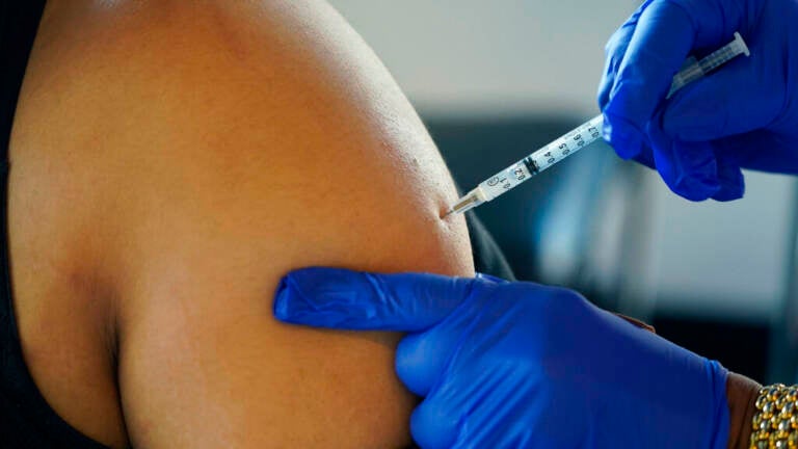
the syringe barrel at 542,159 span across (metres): 0.006
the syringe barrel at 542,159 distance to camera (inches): 14.6
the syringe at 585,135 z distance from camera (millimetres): 372
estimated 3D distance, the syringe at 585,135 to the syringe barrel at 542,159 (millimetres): 16
